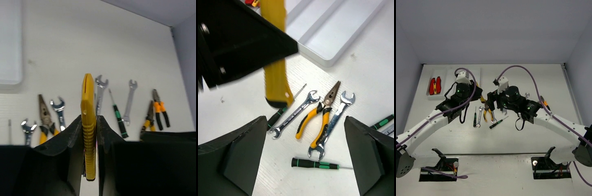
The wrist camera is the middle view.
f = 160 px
the slim green-and-black screwdriver @ (314, 164) L-R distance from jaws ... right: 0.020 meters
